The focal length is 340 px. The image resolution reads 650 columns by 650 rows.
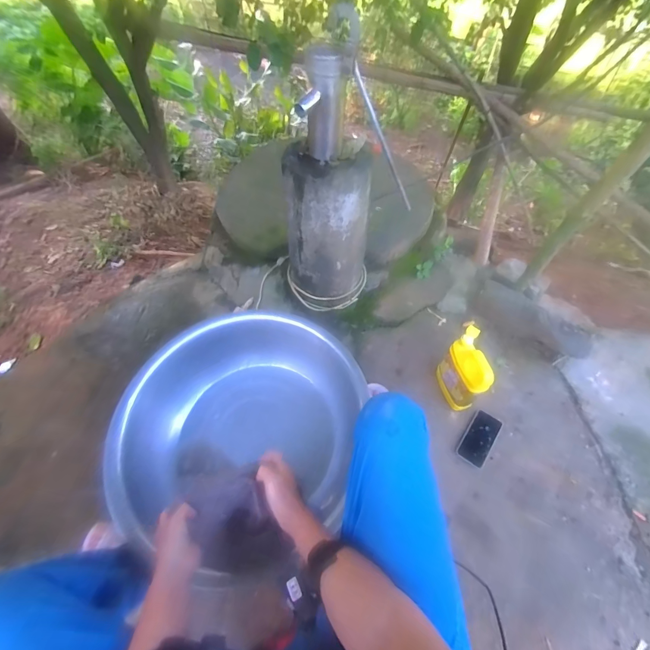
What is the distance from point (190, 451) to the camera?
0.936m

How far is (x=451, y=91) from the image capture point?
2.059m

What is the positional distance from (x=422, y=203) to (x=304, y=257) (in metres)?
0.522

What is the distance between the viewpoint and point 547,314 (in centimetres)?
105.1

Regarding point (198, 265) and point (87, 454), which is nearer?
point (87, 454)

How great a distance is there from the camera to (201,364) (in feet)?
3.193

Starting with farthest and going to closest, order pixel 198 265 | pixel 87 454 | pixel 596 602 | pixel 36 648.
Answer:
pixel 198 265, pixel 87 454, pixel 596 602, pixel 36 648

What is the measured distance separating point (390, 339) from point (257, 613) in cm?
79.6

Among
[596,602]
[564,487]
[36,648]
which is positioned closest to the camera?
[36,648]

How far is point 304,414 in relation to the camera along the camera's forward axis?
102.9 cm

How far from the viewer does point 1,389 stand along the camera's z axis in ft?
3.752

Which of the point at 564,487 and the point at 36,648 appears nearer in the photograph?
the point at 36,648

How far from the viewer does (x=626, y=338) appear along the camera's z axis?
3.627ft

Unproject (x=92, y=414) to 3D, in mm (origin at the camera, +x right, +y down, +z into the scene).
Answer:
(-719, 278, 1036)

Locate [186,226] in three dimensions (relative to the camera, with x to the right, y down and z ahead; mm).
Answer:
(-956, -677, 2312)

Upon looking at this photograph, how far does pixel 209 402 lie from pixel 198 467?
18.3cm

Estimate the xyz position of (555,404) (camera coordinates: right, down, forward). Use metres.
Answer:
(0.695, 0.238, 1.008)

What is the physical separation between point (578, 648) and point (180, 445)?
102.6 cm

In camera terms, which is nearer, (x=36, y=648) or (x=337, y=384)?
(x=36, y=648)

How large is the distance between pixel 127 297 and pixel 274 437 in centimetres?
83.0

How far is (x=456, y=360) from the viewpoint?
0.902 metres

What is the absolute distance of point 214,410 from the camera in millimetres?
1007

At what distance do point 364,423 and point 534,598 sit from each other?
67.3cm
